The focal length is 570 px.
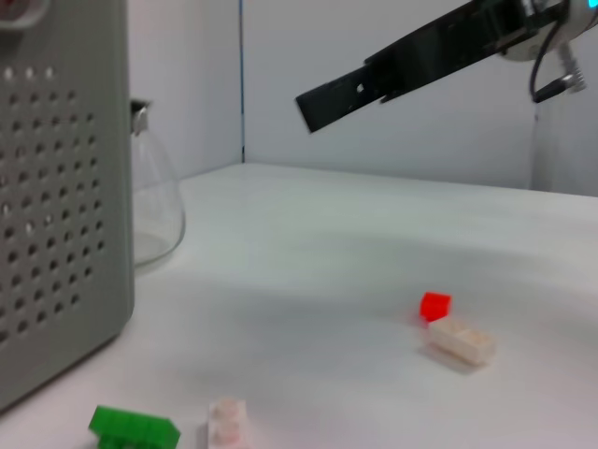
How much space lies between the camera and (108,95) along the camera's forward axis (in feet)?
0.893

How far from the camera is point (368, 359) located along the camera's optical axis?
0.970 ft

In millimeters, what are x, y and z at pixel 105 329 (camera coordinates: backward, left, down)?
(-294, 96, 52)

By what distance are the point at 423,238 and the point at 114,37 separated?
1.016 ft

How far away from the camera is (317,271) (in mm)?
414

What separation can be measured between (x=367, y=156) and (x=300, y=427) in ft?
1.846

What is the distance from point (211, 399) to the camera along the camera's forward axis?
261 mm

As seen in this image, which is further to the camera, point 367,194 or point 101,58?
point 367,194

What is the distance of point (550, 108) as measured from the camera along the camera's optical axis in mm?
670

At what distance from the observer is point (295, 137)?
79.9 cm

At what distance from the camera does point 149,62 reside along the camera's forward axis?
2.113 feet

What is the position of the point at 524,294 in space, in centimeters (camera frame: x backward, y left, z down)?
(-37.7, -15.2, 4.3)

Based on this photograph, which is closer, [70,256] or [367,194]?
[70,256]

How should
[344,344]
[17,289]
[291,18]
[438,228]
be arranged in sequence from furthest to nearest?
[291,18] → [438,228] → [344,344] → [17,289]

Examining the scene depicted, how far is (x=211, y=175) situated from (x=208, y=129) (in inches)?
2.47

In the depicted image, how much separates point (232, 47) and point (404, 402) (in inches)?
24.70

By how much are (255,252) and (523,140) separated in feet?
1.326

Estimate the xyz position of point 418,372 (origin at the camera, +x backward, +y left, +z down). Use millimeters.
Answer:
(-284, -62, 72)

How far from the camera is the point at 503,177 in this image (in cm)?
70.7

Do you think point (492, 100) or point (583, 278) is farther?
point (492, 100)

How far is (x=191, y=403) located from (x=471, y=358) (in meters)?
0.139

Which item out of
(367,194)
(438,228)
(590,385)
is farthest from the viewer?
(367,194)

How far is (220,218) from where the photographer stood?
0.551 meters
